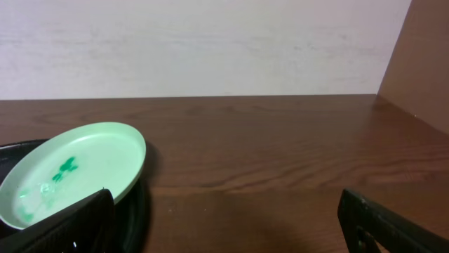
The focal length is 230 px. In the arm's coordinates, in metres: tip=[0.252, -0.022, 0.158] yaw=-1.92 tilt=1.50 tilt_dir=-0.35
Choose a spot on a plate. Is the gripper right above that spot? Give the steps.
Plate: pixel (86, 161)
Going straight down, the gripper lands: below the picture
Gap right in the picture: about -0.198 m
Gap up in the picture: about 0.197 m
Picture right, in the arm's axes = (cos(yaw), sin(yaw)) = (cos(-1.92), sin(-1.92)) = (-0.342, -0.940)
Picture up, in the arm's axes = (-sin(yaw), cos(yaw)) = (0.940, -0.342)
Move = gap right * picture right + gap up * picture up = -0.198 * (-0.342, -0.940) + 0.197 * (0.940, -0.342) = (0.253, 0.119) m
New position = tip + move = (0.252, -0.022) + (0.253, 0.119) = (0.505, 0.097) m
Distance to move = sqrt(0.253^2 + 0.119^2) = 0.280 m
Lined up (within 0.02 m)? 0.280 >= 0.02, so no
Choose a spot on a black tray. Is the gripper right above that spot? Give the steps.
Black tray: pixel (133, 209)
Going straight down, the gripper lands: below the picture
Gap right in the picture: about -0.109 m
Gap up in the picture: about 0.126 m
Picture right, in the arm's axes = (cos(yaw), sin(yaw)) = (cos(-1.92), sin(-1.92)) = (-0.342, -0.940)
Picture up, in the arm's axes = (-sin(yaw), cos(yaw)) = (0.940, -0.342)
Move = gap right * picture right + gap up * picture up = -0.109 * (-0.342, -0.940) + 0.126 * (0.940, -0.342) = (0.156, 0.059) m
New position = tip + move = (0.252, -0.022) + (0.156, 0.059) = (0.408, 0.037) m
Distance to move = sqrt(0.156^2 + 0.059^2) = 0.167 m
Lined up (within 0.02 m)? 0.167 >= 0.02, so no
